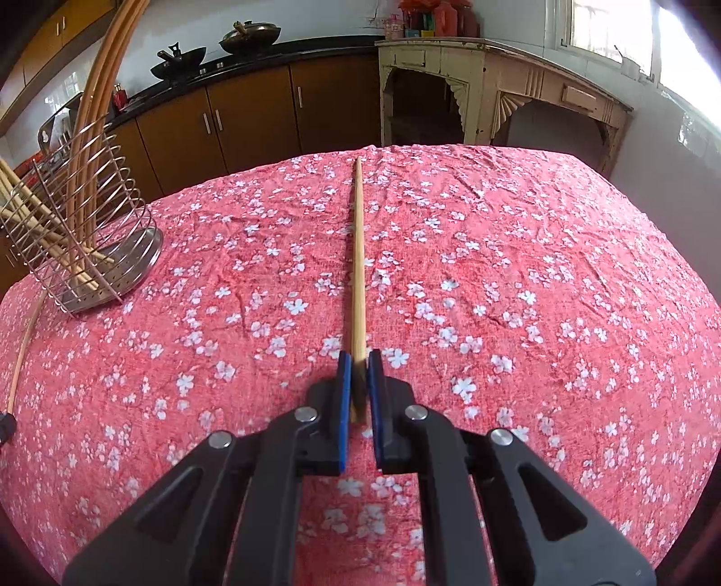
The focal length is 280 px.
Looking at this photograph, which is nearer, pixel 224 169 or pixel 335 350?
pixel 335 350

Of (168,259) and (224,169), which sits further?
(224,169)

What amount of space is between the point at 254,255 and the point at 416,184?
15.8cm

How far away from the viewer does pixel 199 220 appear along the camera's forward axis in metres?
0.22

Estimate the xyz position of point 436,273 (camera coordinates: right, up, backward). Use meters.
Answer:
(0.047, 0.013, -0.167)

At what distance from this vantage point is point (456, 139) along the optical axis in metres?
0.86

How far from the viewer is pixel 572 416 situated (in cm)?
10.0

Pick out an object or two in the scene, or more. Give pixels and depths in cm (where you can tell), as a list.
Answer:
- wire utensil holder (89, 239)
- chopstick (358, 271): 16.3 cm
- red flowered cloth (518, 280): 16.1 cm

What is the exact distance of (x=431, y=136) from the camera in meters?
0.85

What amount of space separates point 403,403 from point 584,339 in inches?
5.18

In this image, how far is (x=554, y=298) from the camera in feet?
0.49

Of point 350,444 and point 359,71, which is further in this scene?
point 359,71

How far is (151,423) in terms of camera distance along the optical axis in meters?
0.10

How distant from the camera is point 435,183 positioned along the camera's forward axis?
243mm

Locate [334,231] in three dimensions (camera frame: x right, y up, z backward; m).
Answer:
(-0.018, 0.045, -0.195)

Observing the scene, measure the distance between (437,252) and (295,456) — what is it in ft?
0.50

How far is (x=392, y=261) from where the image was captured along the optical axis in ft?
0.57

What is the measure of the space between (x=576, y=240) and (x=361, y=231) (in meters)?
0.20
